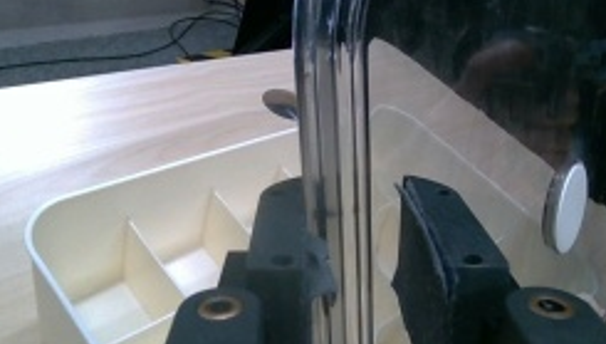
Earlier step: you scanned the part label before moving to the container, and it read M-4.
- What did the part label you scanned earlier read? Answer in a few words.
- It read M-4.
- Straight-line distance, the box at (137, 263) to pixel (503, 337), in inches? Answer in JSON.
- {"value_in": 10}
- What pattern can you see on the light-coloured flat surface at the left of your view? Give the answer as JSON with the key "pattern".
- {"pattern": "wood grain"}
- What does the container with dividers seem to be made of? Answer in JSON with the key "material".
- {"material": "plastic"}
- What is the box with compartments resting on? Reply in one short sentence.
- The box is resting on a pale wood-look table.
